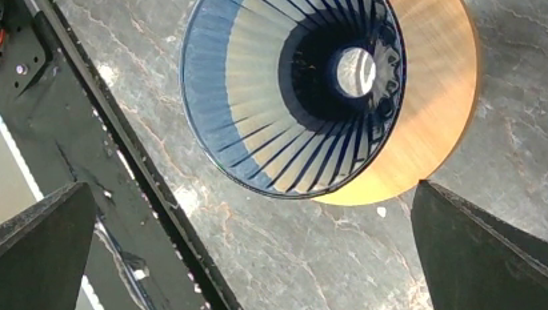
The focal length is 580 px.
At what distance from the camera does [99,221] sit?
0.543 meters

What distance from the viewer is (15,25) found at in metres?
0.565

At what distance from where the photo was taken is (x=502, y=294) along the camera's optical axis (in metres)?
0.099

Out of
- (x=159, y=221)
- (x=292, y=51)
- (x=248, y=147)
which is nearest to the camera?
(x=248, y=147)

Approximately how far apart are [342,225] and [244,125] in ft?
0.642

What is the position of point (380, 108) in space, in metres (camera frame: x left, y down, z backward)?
(-0.041, -0.018, -0.222)

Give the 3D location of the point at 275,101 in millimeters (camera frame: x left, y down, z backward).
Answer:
(0, -25, -267)

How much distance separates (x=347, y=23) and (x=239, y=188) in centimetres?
23.7

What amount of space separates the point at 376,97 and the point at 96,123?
359 mm

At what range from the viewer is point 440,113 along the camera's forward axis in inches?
9.31

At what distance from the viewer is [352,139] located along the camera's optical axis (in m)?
0.234

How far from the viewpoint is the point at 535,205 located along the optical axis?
35.9 centimetres

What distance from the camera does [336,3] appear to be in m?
0.234

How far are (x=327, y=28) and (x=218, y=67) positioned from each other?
0.054 metres

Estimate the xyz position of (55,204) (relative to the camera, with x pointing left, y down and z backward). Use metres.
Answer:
(0.048, 0.011, -0.126)

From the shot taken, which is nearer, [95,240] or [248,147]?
[248,147]

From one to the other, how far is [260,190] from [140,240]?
32.7cm

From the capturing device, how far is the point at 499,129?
0.364m

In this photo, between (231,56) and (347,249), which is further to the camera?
(347,249)

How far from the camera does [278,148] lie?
0.250 metres

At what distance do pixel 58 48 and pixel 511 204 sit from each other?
1.393 ft

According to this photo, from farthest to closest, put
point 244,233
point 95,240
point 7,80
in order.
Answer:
point 7,80 → point 95,240 → point 244,233

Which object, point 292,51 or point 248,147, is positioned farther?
point 292,51
